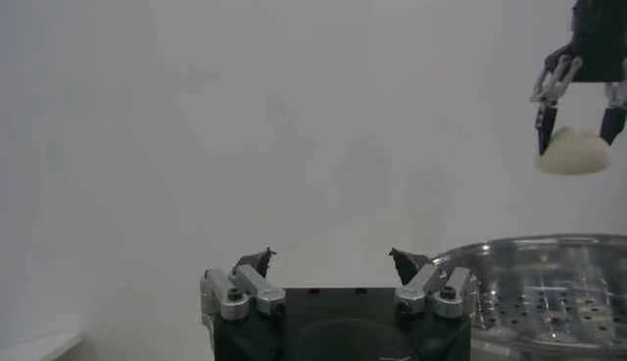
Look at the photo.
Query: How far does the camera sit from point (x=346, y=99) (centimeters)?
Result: about 66.1 centimeters
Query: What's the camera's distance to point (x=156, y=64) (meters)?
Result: about 0.631 meters
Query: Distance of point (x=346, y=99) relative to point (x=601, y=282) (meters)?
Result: about 0.490 meters
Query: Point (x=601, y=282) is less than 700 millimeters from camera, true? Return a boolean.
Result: true
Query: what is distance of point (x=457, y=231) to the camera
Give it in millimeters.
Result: about 697 millimeters
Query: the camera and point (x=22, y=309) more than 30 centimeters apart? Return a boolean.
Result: true
